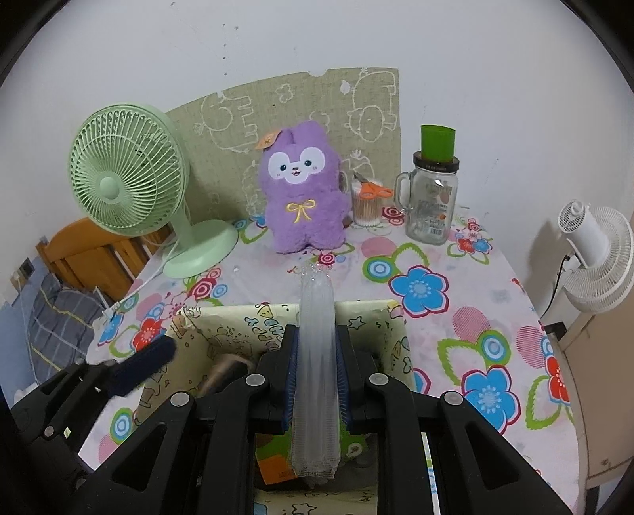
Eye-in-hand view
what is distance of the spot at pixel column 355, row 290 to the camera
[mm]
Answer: 322 mm
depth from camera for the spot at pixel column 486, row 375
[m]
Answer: 0.199 m
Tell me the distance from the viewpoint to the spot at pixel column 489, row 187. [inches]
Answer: 16.4 in
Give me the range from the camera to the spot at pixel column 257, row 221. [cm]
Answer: 50.0 cm
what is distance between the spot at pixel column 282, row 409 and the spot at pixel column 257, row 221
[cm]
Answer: 46.9 cm
